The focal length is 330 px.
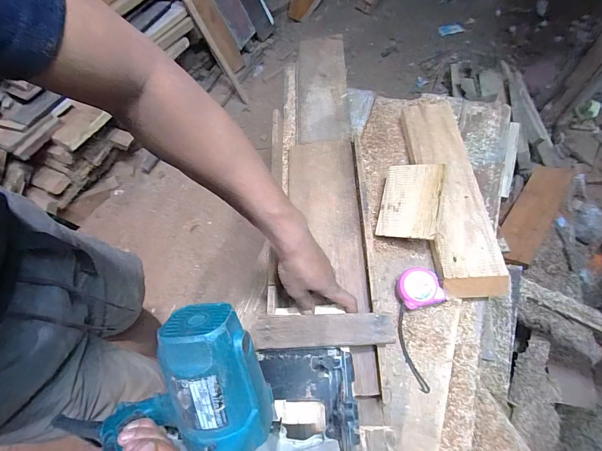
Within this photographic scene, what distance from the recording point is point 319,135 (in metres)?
0.665

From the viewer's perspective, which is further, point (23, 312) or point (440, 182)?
point (440, 182)

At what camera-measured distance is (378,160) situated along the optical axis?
0.717m

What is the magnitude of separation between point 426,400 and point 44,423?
55.8cm

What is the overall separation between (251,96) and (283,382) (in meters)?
1.589

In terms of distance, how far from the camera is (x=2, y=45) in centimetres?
20.6

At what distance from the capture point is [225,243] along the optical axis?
1348mm

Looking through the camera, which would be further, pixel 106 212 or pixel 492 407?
pixel 106 212

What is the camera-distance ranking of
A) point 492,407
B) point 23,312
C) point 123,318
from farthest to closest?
point 123,318 > point 492,407 > point 23,312

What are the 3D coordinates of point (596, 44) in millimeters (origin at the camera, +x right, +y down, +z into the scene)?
(887, -545, 978)

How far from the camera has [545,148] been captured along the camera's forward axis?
123.3 centimetres

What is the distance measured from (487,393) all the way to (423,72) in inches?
62.38

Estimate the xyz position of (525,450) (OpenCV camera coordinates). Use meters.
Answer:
(0.383, 0.384, 0.552)

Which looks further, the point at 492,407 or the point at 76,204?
the point at 76,204

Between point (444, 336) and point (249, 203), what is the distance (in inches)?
15.41

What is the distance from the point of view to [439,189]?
59.0cm

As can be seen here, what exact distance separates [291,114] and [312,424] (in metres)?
0.587

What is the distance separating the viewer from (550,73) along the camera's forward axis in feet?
4.935

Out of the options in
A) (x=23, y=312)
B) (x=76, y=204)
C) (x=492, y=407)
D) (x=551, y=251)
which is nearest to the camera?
(x=23, y=312)

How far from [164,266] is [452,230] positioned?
1.096 meters

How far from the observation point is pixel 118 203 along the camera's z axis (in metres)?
1.486

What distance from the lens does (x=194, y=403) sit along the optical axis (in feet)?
1.004

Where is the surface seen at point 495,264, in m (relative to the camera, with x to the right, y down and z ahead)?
(0.330, 0.067, 0.553)
